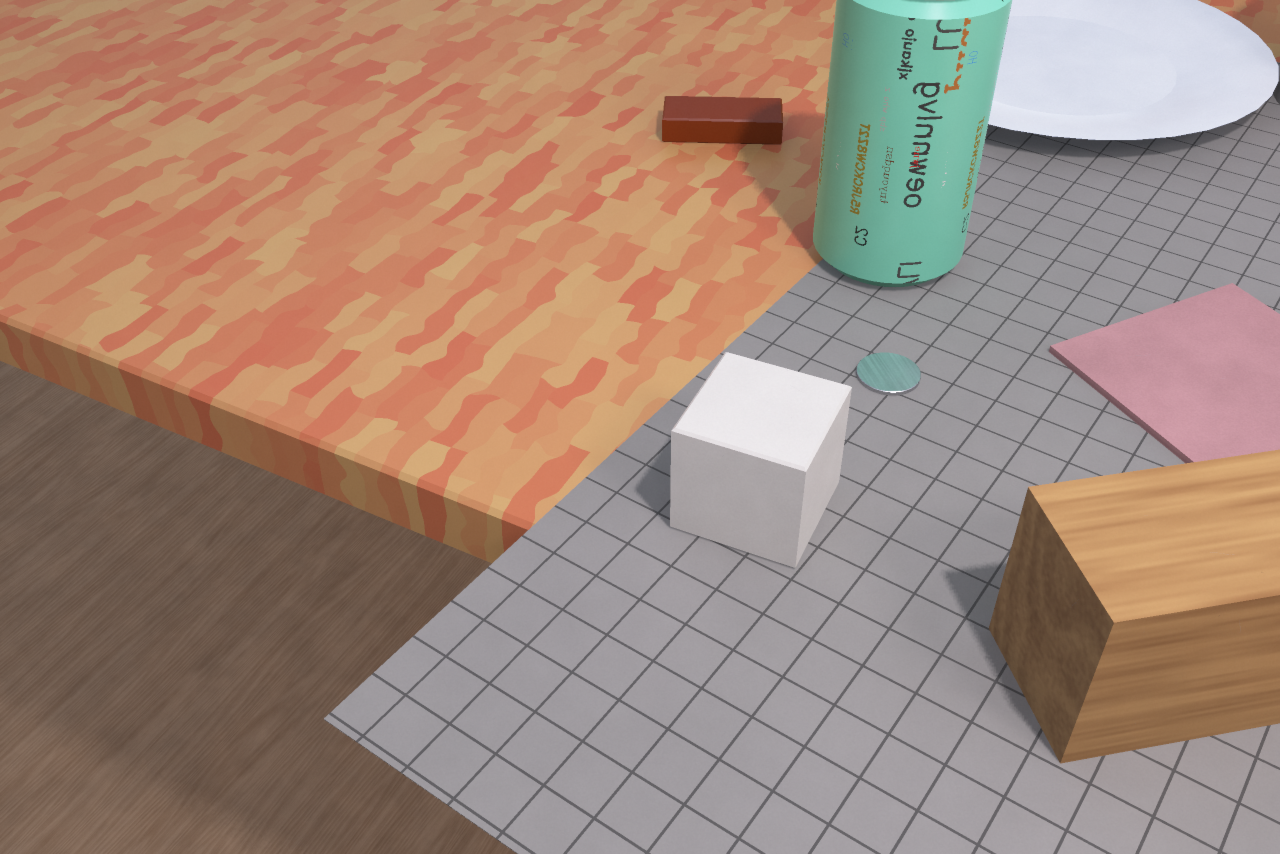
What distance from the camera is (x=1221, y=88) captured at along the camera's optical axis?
0.632m

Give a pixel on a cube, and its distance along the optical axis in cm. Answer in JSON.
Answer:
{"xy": [758, 457], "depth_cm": 37.2}

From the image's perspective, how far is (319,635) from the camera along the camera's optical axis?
1.498m

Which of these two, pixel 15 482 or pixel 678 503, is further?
pixel 15 482

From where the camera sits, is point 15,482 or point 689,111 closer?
point 689,111

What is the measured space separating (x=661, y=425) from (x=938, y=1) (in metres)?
0.182

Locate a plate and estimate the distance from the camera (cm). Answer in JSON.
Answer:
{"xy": [1127, 69], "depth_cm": 66.7}

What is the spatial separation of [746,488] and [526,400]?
0.115 m

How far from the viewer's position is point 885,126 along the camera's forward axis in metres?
0.466

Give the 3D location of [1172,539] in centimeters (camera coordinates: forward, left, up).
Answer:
(32.2, -14.1, -3.0)

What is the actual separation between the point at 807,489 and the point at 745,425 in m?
0.028

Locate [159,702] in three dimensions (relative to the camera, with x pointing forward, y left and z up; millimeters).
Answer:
(1424, 564, -323)

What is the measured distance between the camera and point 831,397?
392 mm

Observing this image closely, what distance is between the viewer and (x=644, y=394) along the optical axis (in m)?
0.465

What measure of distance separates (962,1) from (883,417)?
0.152 m

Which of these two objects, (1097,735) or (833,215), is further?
(833,215)

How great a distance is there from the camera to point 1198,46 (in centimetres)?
67.5

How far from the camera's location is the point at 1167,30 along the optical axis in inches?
27.33

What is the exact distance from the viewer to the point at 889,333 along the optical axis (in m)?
0.493
